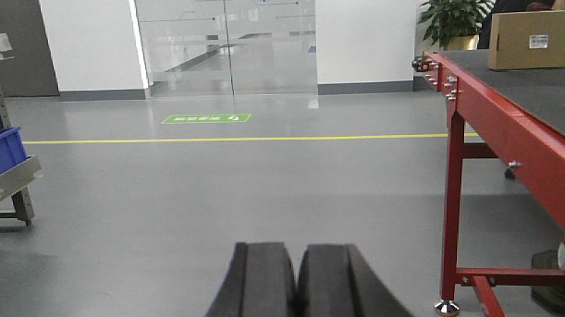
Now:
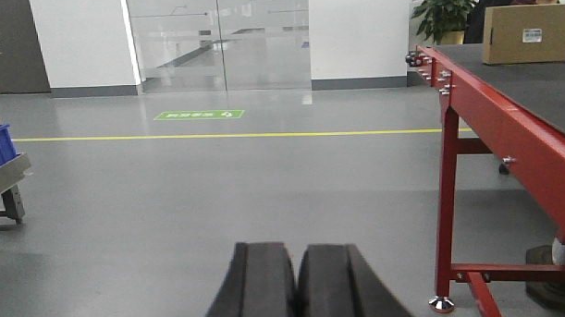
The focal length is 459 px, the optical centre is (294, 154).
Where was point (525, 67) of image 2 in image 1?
[531, 72]
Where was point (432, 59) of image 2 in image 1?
[438, 64]
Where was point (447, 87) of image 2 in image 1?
[453, 92]
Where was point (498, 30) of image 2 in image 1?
[504, 36]
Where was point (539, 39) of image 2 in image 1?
[545, 45]
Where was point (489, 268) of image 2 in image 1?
[495, 272]
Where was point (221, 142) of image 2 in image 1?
[228, 146]
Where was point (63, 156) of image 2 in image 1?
[72, 159]
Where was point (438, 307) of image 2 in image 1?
[443, 310]
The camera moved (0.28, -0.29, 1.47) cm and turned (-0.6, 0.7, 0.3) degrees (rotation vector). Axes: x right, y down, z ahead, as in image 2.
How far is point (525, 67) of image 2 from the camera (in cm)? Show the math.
Match in image 1: (531, 72)
Lens distortion: small
Without the rotation = (531, 72) rotated by (0.6, -0.7, -0.3) degrees = (524, 66)
Shift in x = 524 - 525 = -1 px, too small to triangulate
Estimated depth ~ 125.1 cm
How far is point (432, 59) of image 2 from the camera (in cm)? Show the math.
Match in image 1: (438, 64)
Lens distortion: small
Without the rotation = (438, 64) rotated by (0.6, -0.7, -0.3) degrees = (432, 59)
Shift in x = 432 - 432 = 0 px, too small to triangulate
Estimated depth ~ 153.0 cm
